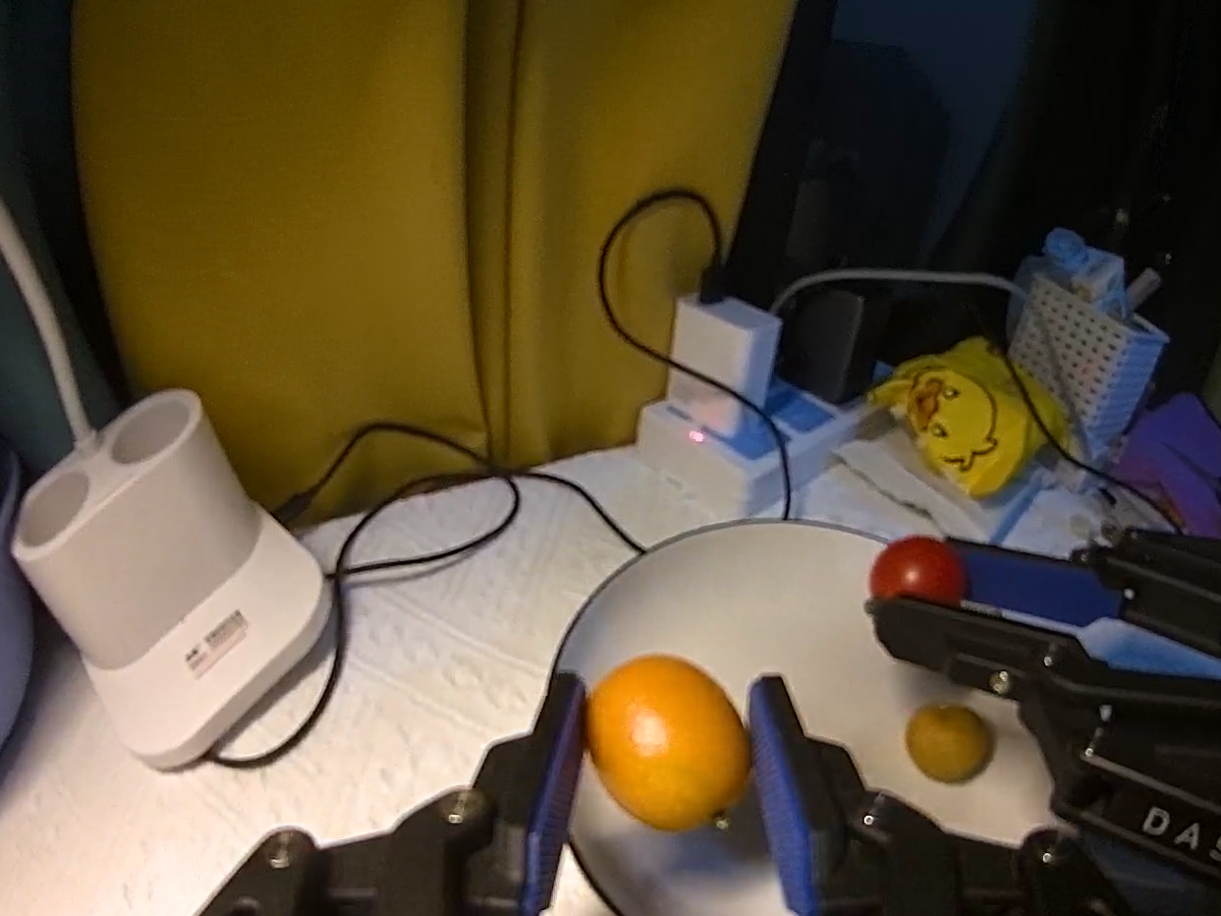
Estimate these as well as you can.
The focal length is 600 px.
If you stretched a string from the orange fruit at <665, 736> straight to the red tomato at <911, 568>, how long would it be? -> 3.3 in.
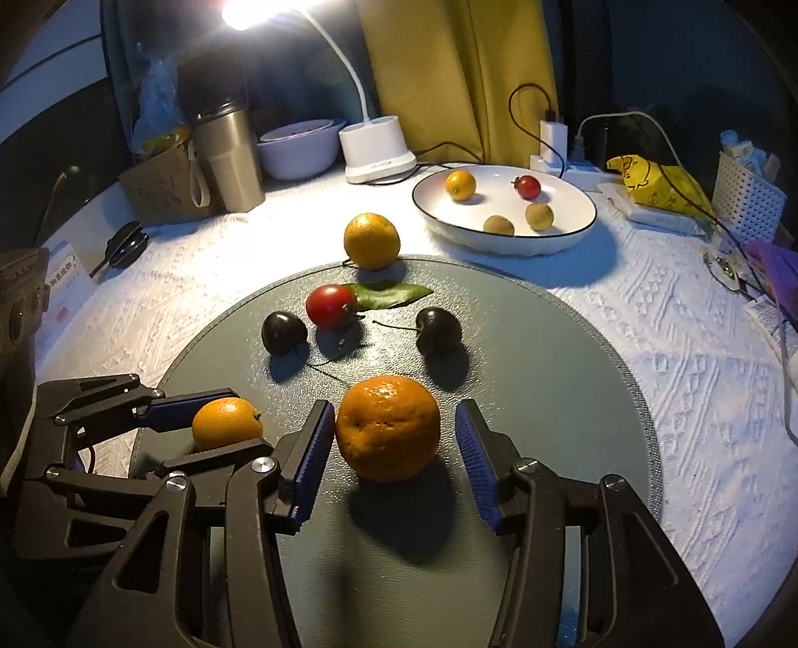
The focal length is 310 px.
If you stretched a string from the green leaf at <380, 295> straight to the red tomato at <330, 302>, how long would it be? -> 1.7 in.
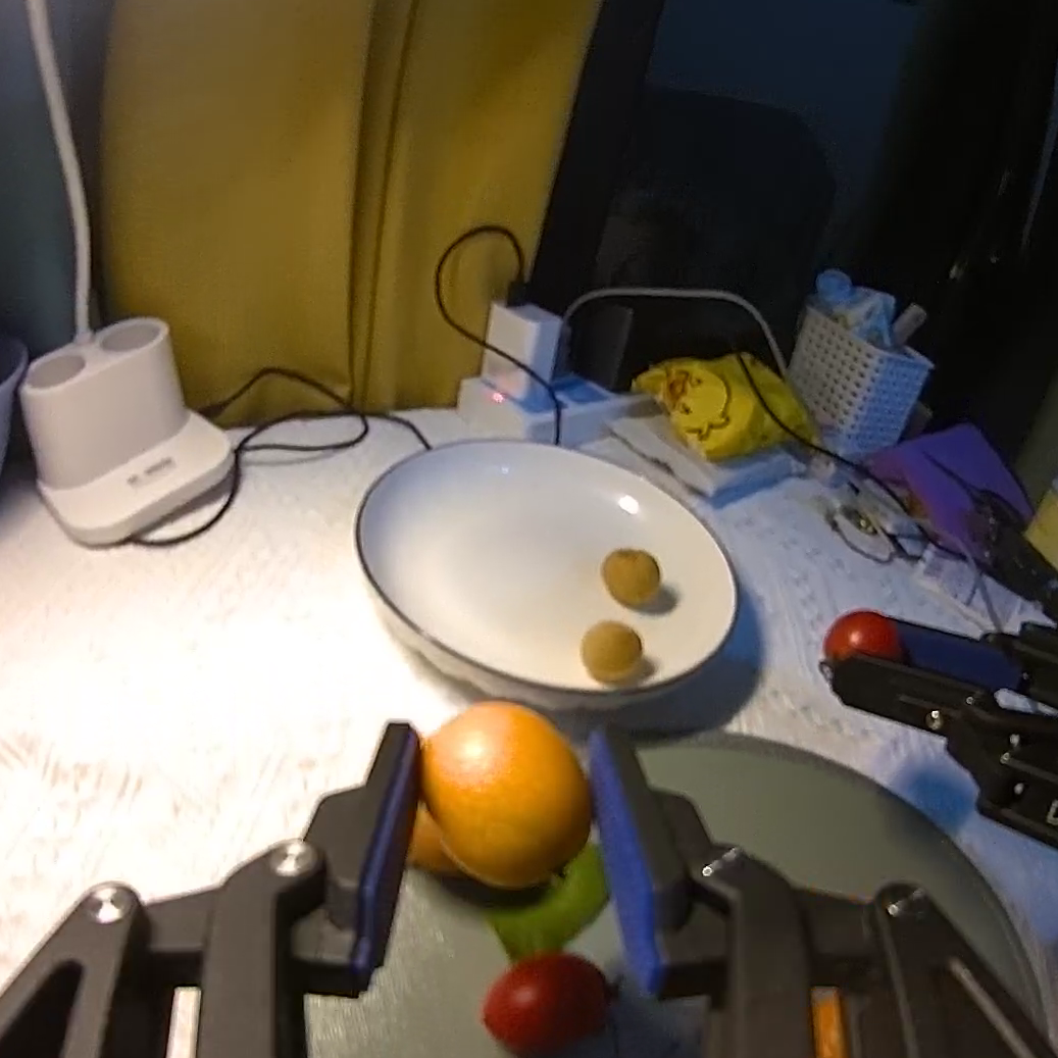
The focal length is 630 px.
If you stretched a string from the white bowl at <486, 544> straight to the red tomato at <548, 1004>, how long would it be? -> 8.7 in.
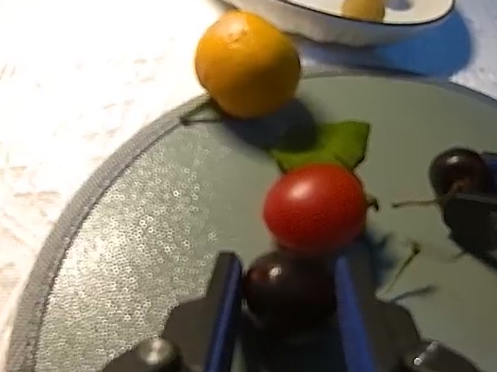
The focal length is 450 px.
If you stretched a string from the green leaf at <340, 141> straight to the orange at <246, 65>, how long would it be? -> 2.2 in.
